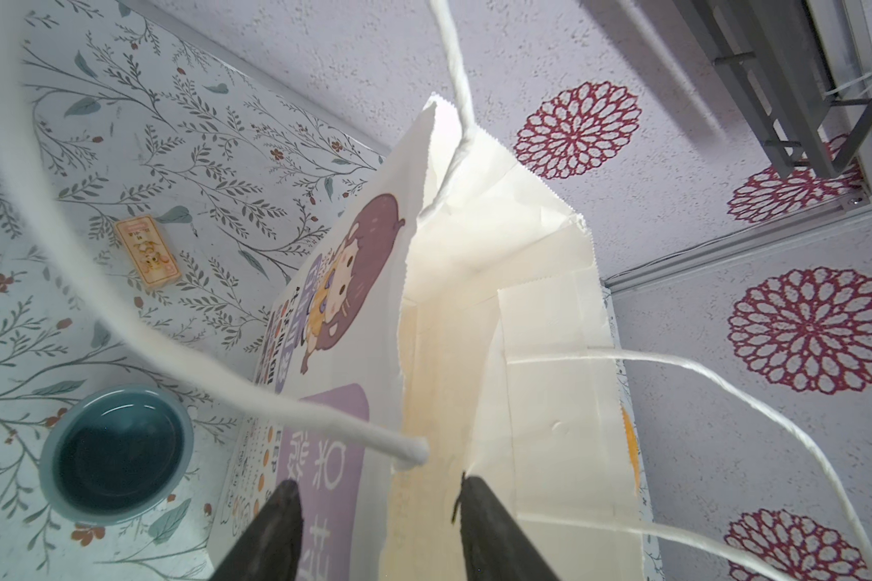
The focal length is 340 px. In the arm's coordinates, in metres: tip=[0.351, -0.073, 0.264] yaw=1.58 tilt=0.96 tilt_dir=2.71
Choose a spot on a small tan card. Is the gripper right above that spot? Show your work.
Small tan card: pixel (137, 232)
Where the gripper would land: (259, 471)
Gap right in the image ≈ -0.101 m
Gap up in the image ≈ 0.177 m
Image right, in the arm's axes = (cos(yaw), sin(yaw)) = (cos(1.58), sin(1.58)) = (-0.009, 1.000)
Image up, in the arm's axes = (-sin(yaw), cos(yaw)) = (-1.000, -0.009)
Move = gap right × image right + gap up × image up = -0.101 × (-0.009, 1.000) + 0.177 × (-1.000, -0.009) = (-0.176, -0.103) m
Goal = tip + move = (0.351, -0.073) + (-0.176, -0.103) = (0.175, -0.176) m
Length of the move = √((-0.176)² + (-0.103)²) = 0.204 m
Lined up (within 0.02 m)? 0.204 ≥ 0.02, so no
